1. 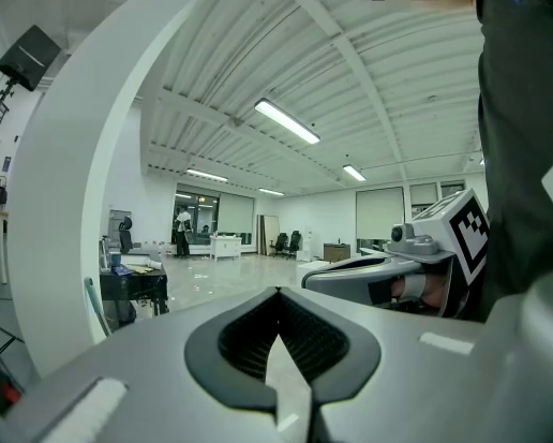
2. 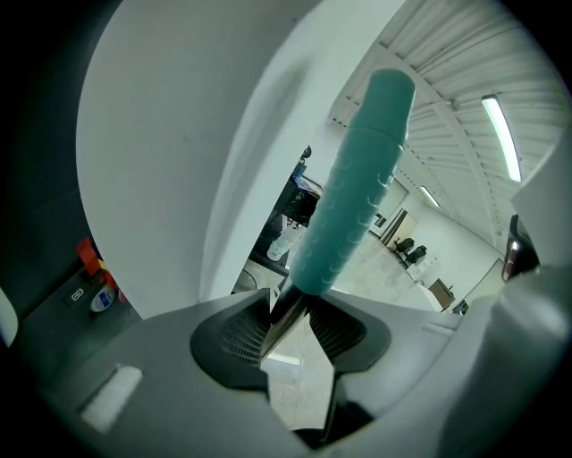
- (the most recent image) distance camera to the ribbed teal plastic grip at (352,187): 0.07 m
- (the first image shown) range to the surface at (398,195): 4.17 m
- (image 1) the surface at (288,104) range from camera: 1.95 m
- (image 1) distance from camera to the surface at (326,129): 2.47 m
